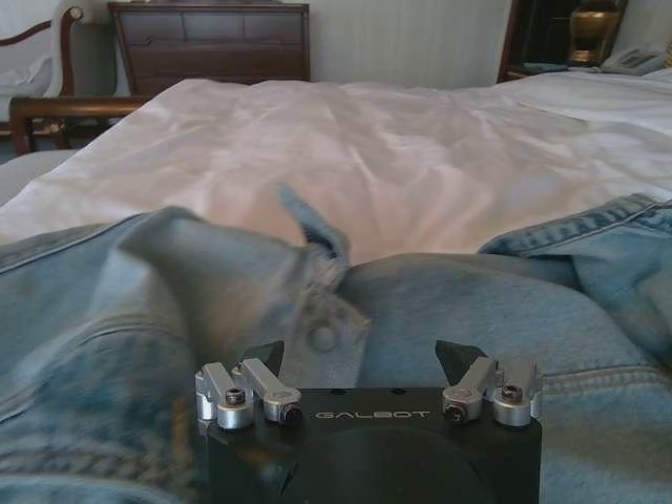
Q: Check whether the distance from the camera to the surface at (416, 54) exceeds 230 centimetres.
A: Yep
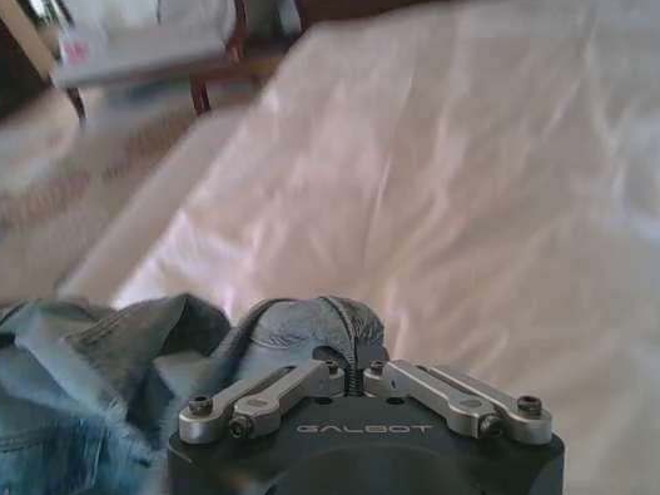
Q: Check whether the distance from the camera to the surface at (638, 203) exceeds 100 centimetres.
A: Nope
